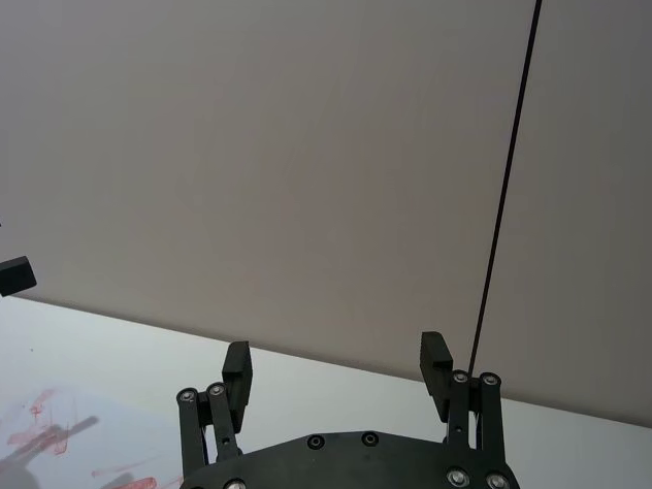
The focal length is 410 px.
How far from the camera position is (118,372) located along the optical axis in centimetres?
46.1

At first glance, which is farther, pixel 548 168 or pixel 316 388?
pixel 316 388

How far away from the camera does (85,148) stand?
18.56 inches

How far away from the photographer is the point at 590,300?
37.5cm

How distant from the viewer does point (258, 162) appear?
0.416 meters

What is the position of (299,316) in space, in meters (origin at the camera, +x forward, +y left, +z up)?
(0.481, 0.031, -0.085)

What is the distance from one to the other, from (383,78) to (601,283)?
0.268 metres

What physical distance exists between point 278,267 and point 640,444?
0.399 meters

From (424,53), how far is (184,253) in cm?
34.4

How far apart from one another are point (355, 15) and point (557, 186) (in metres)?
0.222

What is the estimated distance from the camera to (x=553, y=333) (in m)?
0.398

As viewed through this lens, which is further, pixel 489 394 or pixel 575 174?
pixel 575 174

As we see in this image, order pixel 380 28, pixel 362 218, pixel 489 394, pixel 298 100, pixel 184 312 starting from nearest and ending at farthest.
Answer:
pixel 489 394, pixel 380 28, pixel 298 100, pixel 362 218, pixel 184 312

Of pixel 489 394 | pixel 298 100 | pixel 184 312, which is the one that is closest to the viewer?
pixel 489 394

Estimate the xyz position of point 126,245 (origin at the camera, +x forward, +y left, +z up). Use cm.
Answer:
(51.5, 25.5, -0.1)

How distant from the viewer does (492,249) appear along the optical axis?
0.383 metres

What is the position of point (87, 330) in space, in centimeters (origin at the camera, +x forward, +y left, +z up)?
(52.6, 31.3, -11.3)

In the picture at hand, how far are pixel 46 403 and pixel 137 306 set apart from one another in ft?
0.535

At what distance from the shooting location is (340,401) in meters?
0.434

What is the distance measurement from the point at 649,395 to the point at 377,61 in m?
0.411

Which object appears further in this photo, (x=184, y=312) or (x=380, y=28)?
(x=184, y=312)

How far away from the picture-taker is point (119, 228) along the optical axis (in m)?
0.507

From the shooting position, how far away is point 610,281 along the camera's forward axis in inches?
14.25
